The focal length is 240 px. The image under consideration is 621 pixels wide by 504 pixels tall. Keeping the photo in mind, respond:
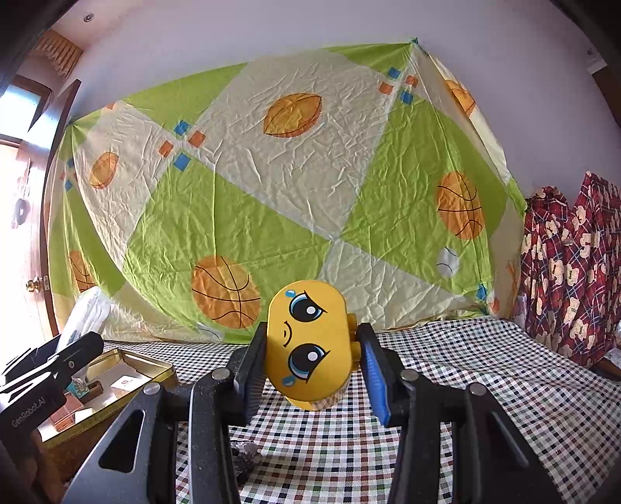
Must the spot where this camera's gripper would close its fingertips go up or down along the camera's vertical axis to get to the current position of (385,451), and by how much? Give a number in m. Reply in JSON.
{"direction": "down", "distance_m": 0.144}

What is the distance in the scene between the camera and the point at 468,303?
462 millimetres

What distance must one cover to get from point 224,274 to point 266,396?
10.48 inches

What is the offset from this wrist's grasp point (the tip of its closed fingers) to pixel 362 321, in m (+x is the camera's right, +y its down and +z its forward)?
(0.100, 0.077, 0.351)

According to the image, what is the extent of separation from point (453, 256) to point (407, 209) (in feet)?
0.491

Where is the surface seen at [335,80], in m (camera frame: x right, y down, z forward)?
(0.055, -0.457, 0.450)

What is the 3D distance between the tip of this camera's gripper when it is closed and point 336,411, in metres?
0.192

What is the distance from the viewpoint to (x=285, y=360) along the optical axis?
9.7 centimetres

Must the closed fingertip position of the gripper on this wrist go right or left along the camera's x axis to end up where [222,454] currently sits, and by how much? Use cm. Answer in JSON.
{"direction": "left", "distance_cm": 2.4}

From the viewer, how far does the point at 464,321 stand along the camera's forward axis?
0.420 meters

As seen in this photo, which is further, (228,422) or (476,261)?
(476,261)

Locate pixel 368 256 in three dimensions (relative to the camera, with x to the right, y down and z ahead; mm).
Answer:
(111, -21, 469)

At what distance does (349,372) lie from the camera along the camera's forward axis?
0.091 meters

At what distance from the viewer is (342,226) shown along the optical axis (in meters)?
0.466

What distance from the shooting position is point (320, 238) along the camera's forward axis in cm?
46.8

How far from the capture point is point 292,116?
17.88 inches

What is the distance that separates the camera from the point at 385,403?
66mm

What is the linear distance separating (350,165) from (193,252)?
379mm

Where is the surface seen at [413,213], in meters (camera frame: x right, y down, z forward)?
(0.212, -0.114, 0.464)

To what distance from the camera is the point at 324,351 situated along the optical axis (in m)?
0.098

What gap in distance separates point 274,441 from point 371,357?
20.5 cm

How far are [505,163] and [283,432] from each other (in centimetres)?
70.6

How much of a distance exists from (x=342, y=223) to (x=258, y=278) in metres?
0.200

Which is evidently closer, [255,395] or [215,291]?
[255,395]
